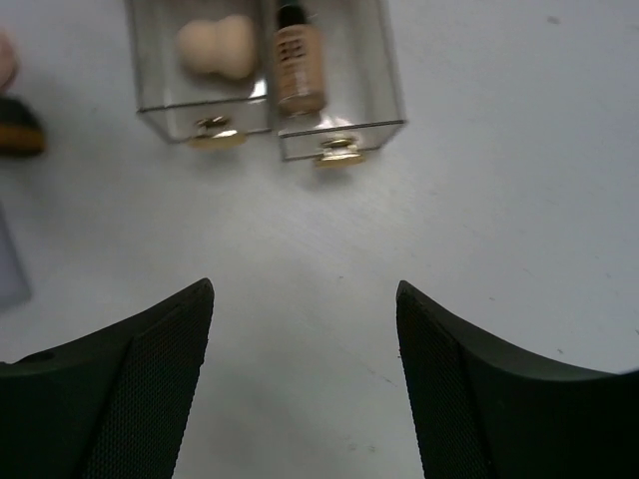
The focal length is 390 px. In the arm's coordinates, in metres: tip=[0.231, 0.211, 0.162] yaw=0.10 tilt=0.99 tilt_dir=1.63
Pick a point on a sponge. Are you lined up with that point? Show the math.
Sponge: at (215, 45)
Where the gripper would land if lowered vertically: (300, 286)
Offset right in the picture ~ -0.062 m
Offset up in the picture ~ 0.165 m
Picture right, in the arm's axes = (cos(yaw), sin(yaw)) = (cos(0.10), sin(0.10)) = (0.995, 0.100)
Picture up, in the arm's axes = (-sin(yaw), cos(yaw)) = (-0.100, 0.995)
Move = offset right * picture right + offset up * picture up = -0.062 * (0.995, 0.100) + 0.165 * (-0.100, 0.995) = (-0.078, 0.158) m
Target = tip + move = (0.231, 0.211) + (-0.078, 0.158) = (0.153, 0.369) m
Length of the move = sqrt((-0.078)**2 + 0.158**2) = 0.176 m
Lined up (within 0.02 m)? 0.176 >= 0.02, so no
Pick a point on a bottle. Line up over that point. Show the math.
Bottle: at (298, 69)
Where the gripper would land if lowered vertically: (300, 286)
Offset right in the picture ~ -0.003 m
Offset up in the picture ~ 0.147 m
Picture right, in the arm's axes = (cos(yaw), sin(yaw)) = (cos(0.10), sin(0.10)) = (0.995, 0.100)
Picture up, in the arm's axes = (-sin(yaw), cos(yaw)) = (-0.100, 0.995)
Move = offset right * picture right + offset up * picture up = -0.003 * (0.995, 0.100) + 0.147 * (-0.100, 0.995) = (-0.018, 0.146) m
Target = tip + move = (0.231, 0.211) + (-0.018, 0.146) = (0.213, 0.357) m
Length of the move = sqrt((-0.018)**2 + 0.146**2) = 0.147 m
Lined up already (within 0.02 m)? 0.147 >= 0.02, so no
